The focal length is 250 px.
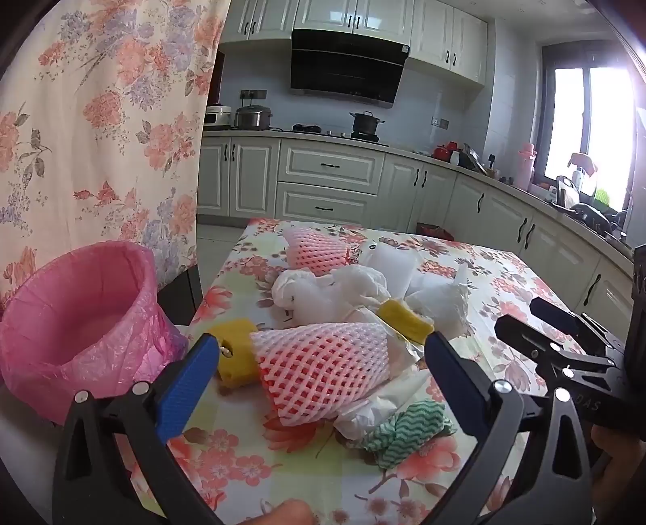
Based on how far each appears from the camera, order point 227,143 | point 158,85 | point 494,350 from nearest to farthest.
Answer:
1. point 494,350
2. point 158,85
3. point 227,143

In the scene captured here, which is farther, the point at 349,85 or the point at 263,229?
the point at 349,85

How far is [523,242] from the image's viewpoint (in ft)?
2.919

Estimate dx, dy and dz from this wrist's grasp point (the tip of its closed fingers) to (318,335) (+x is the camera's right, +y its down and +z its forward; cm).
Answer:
(-0.2, 2.4, 7.2)

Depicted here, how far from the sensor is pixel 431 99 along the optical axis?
1.741m

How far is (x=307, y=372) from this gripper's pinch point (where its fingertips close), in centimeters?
7.0

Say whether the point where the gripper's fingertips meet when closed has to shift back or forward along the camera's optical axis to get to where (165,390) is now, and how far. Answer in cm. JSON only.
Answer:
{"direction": "back", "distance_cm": 6.8}

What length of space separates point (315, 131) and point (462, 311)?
6.008 ft

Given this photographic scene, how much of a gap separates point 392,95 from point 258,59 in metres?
1.256

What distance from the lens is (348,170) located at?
5.422 ft

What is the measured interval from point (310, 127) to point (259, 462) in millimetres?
1955

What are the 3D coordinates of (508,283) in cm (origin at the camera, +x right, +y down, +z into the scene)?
(43.6, 4.1, 46.0)

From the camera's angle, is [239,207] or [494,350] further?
[239,207]

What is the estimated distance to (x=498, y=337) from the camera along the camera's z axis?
13.3 cm

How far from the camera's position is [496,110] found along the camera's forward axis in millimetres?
1329

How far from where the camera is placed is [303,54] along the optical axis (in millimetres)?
1430

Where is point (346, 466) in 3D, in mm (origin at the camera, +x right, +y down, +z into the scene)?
(21, 166, 156)

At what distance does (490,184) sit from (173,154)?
5.070ft

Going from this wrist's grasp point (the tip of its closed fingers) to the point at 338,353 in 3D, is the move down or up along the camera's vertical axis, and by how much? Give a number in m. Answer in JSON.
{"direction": "down", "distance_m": 0.037}

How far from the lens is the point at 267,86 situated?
70.03 inches

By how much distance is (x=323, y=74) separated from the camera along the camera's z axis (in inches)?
62.68

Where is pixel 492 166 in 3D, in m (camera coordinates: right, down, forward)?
(1.296, -0.753, 1.445)

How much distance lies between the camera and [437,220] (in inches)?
70.11

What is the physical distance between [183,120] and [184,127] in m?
0.020

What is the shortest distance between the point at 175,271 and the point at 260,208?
4.306ft

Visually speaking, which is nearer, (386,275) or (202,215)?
(386,275)

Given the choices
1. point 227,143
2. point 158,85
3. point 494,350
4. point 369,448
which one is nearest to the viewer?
point 369,448
